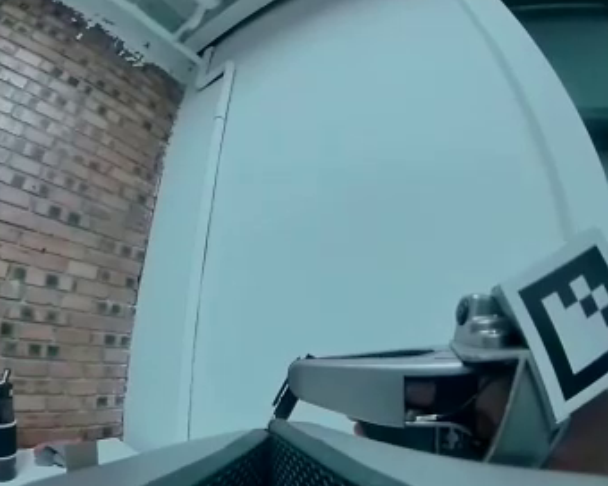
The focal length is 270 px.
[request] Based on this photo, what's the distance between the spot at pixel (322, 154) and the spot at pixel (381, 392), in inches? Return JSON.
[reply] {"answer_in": 28.1}
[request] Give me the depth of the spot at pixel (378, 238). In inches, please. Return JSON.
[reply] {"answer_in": 23.5}
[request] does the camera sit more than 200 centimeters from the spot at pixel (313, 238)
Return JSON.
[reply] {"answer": false}
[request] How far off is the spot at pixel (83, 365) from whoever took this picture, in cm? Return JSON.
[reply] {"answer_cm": 70.3}
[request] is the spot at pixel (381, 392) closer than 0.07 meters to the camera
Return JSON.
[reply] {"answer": false}
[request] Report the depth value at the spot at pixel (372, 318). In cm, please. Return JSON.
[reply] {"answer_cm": 53.7}
